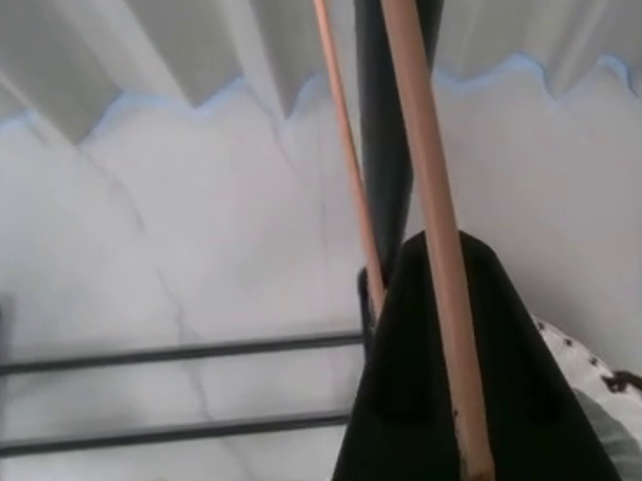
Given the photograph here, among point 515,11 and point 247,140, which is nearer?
point 515,11

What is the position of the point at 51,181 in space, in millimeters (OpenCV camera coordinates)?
(-528, -117, 1198)

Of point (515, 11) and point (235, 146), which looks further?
point (235, 146)

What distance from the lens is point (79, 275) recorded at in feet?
3.73

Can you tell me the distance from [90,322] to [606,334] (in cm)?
97.1

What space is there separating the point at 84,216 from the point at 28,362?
0.29 m

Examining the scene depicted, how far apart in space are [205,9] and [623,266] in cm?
90.1

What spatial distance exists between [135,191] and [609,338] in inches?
38.03

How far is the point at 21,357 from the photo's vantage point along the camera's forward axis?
1100mm

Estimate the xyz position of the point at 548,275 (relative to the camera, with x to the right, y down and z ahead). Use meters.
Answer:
(0.443, 0.067, 1.051)

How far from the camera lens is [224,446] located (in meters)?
1.02

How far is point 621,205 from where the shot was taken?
108.1 cm

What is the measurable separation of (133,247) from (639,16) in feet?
3.40

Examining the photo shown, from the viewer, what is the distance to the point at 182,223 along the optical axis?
1.15 meters

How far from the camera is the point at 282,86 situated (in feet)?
3.59

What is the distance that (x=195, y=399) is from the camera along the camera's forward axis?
1.05 m

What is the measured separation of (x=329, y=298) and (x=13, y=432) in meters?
0.61

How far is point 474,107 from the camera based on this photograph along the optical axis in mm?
1177

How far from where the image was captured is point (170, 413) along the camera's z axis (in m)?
1.05

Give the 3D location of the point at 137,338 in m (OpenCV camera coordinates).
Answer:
(-0.336, 0.182, 1.092)
